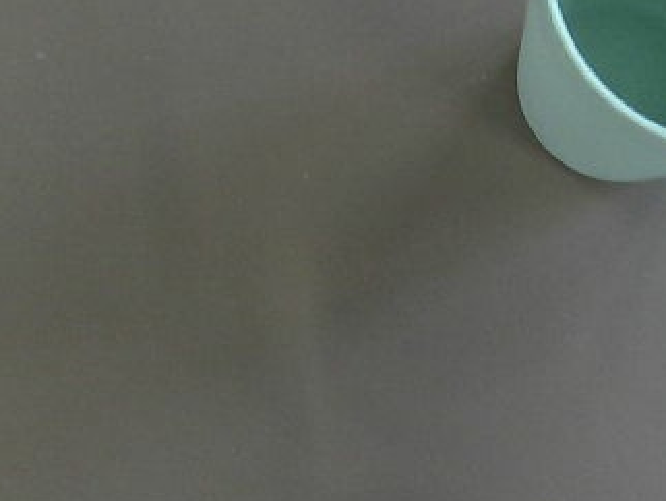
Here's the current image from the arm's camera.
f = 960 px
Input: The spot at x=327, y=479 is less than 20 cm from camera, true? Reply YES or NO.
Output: NO
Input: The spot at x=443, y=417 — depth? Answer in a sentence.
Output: The spot at x=443, y=417 has a depth from the camera of 23.8 cm.
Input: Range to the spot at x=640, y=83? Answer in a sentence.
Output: The spot at x=640, y=83 has a depth from the camera of 24.3 cm.
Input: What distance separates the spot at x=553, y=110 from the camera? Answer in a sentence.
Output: Relative to the camera, the spot at x=553, y=110 sits at a depth of 21.2 cm.
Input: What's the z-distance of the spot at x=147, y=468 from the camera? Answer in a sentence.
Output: Along the camera's viewing axis, the spot at x=147, y=468 is 23.9 cm out.
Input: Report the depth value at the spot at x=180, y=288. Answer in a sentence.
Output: The spot at x=180, y=288 lies at roughly 24.3 cm from the camera.
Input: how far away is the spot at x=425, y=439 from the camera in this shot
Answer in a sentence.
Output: The distance from the camera to the spot at x=425, y=439 is 23.8 cm.
